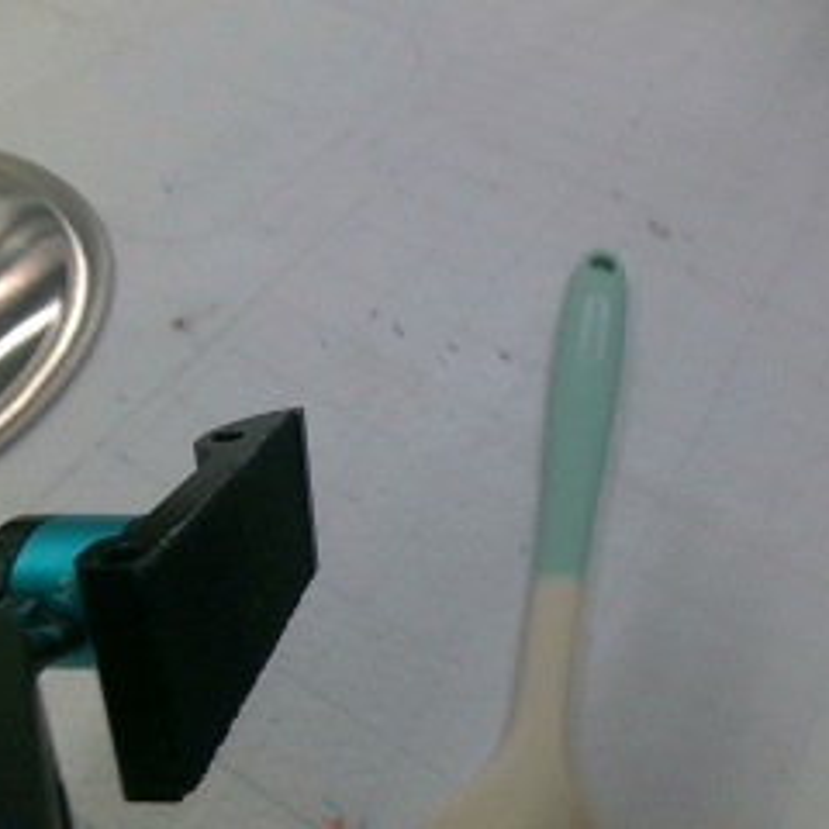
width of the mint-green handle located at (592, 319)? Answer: 1.7 cm
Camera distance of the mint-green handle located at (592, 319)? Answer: 21.8 cm
